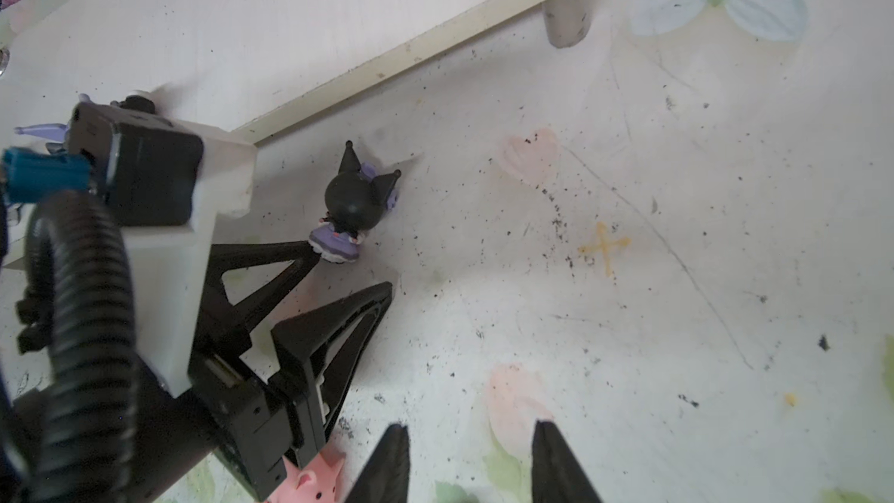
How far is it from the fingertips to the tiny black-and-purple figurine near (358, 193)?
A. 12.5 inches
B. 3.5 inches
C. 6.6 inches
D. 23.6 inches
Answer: C
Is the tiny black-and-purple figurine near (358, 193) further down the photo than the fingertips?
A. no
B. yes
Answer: A
